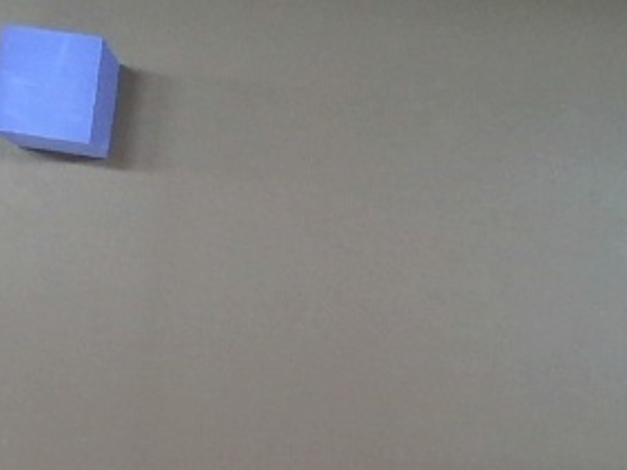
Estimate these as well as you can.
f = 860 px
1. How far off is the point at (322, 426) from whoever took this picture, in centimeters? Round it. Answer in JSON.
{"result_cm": 54}
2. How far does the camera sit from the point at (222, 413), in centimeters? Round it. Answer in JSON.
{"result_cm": 54}
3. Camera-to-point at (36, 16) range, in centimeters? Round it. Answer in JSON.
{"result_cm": 54}
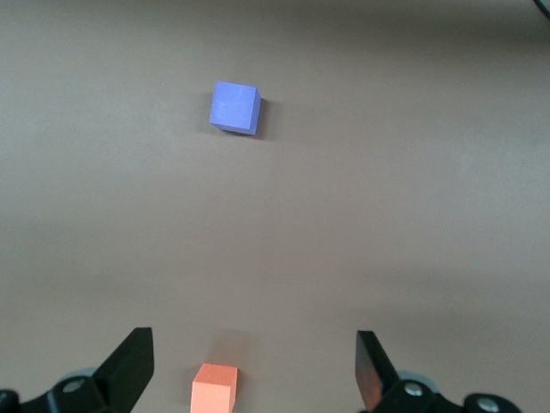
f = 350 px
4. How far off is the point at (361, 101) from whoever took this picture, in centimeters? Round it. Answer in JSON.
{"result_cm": 53}
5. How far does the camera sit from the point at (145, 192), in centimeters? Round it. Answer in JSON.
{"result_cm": 57}
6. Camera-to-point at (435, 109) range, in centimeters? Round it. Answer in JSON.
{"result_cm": 53}
